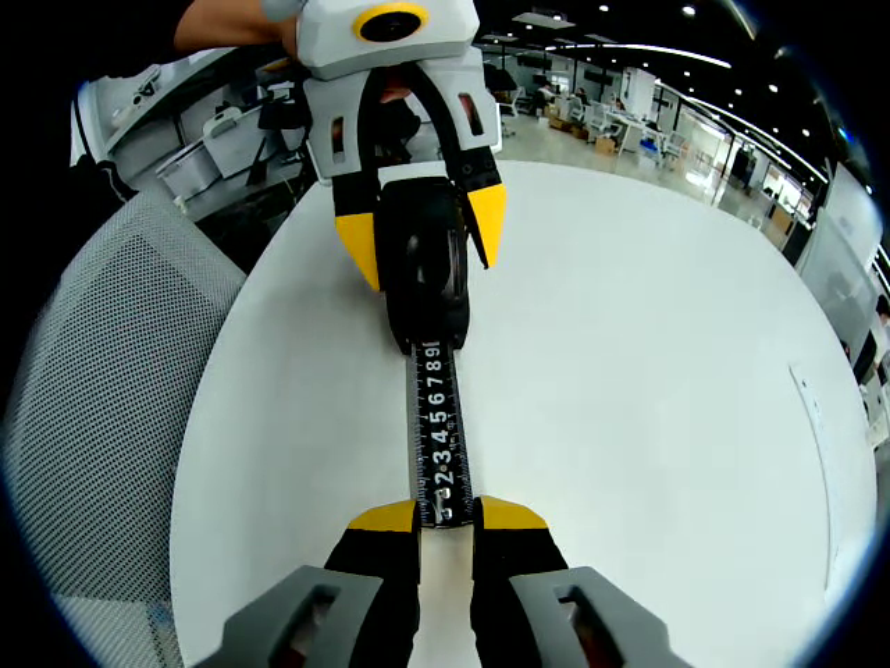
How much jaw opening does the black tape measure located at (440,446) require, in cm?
2.3 cm

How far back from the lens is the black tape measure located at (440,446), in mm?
It's about 129 mm away.

